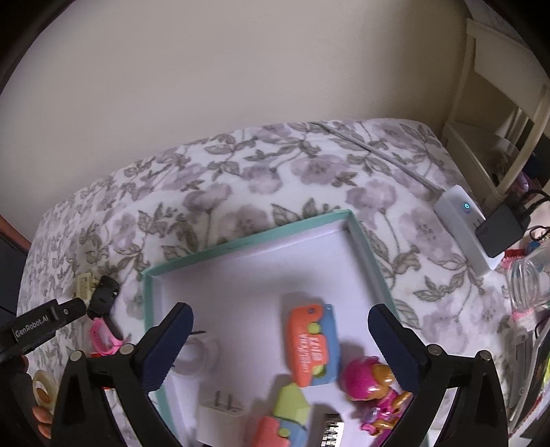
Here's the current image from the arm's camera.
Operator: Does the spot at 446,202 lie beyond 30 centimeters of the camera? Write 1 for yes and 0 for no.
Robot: 0
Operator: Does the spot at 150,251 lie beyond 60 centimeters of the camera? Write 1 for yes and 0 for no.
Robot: 0
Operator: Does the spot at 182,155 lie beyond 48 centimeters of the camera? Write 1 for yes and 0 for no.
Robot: 0
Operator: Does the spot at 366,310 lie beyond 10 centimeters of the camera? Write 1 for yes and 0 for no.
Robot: 1
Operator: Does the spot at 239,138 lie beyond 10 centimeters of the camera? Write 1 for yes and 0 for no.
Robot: 1
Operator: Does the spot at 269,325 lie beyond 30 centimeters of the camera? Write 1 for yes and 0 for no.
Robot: 0
